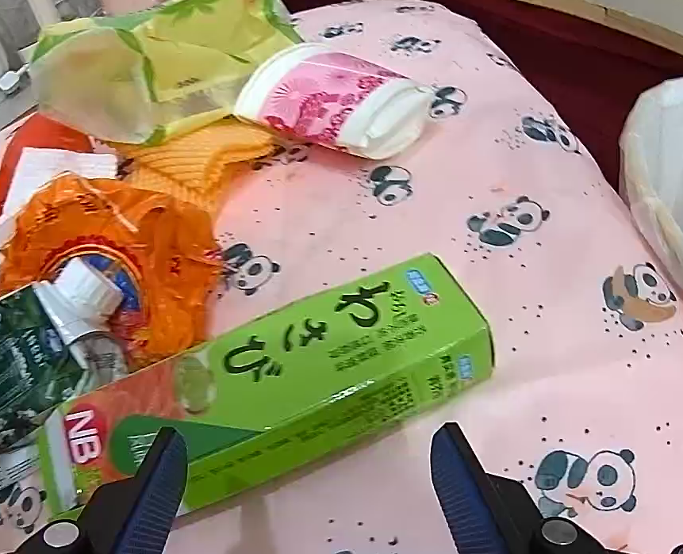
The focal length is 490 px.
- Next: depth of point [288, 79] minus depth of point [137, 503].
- Roughly 17.6 cm.
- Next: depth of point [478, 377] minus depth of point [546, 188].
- Roughly -5.5 cm.
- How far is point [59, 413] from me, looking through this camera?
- Roughly 15.4 cm.
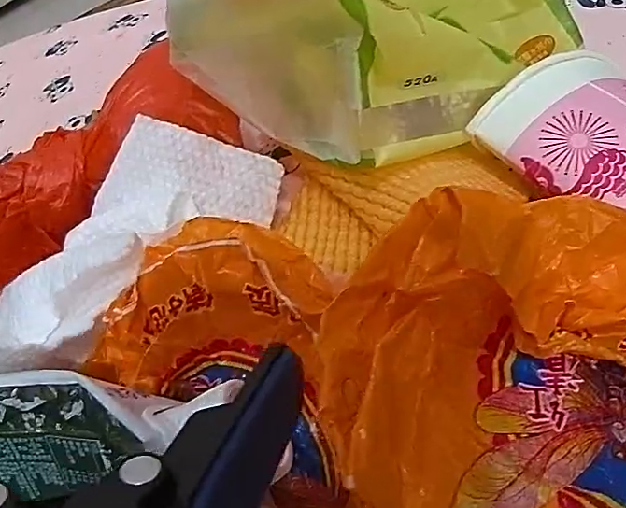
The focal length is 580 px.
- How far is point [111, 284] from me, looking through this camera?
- Roughly 19.3 cm.
